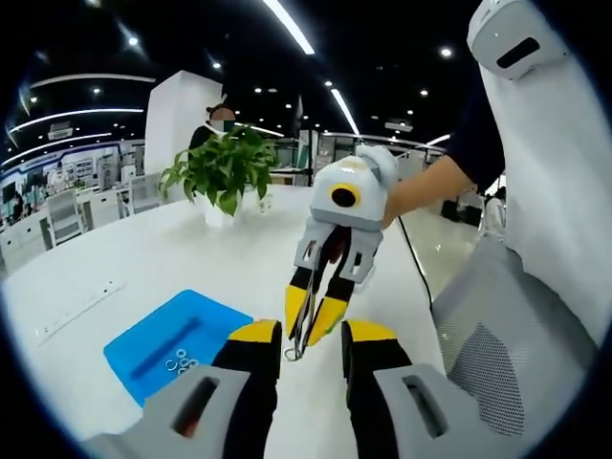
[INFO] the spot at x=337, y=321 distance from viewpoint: 0.16 m.
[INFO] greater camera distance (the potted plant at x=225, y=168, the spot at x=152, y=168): The spot at x=152, y=168.
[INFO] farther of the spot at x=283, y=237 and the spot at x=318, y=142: The spot at x=318, y=142.
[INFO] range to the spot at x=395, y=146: 5.15 m.
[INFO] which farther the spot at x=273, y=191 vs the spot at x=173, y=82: The spot at x=173, y=82.
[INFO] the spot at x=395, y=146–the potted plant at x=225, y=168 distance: 5.85 m.
